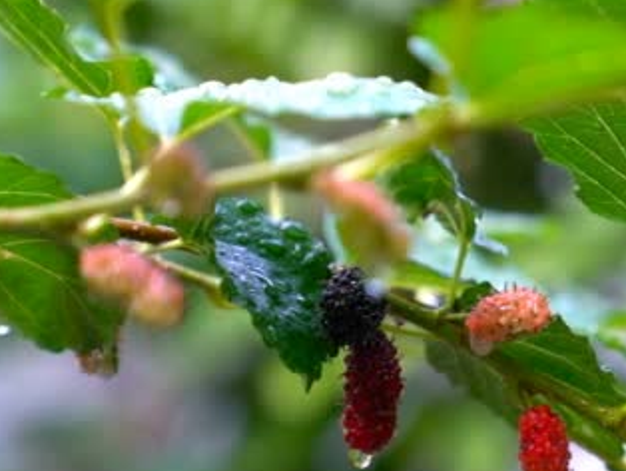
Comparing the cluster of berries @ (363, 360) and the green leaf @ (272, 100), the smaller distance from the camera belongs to the green leaf.
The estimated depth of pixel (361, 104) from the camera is 345 millimeters.
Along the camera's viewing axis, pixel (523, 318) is 390 millimeters out.
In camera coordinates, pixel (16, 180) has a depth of 385 millimeters.
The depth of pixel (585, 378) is 403 millimeters.
